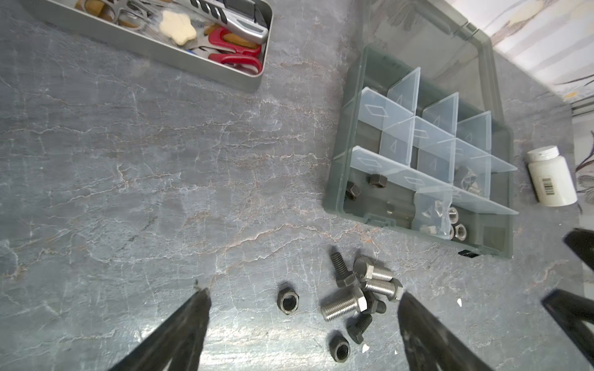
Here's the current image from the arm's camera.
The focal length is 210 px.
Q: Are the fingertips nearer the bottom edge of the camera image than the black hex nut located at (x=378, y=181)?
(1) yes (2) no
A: 1
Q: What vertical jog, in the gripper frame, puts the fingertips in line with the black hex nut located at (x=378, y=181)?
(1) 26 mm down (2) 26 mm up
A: 1
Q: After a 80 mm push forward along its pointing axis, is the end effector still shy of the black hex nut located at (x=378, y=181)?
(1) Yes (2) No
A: 1
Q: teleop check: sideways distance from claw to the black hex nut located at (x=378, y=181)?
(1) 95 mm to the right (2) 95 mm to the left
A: 1
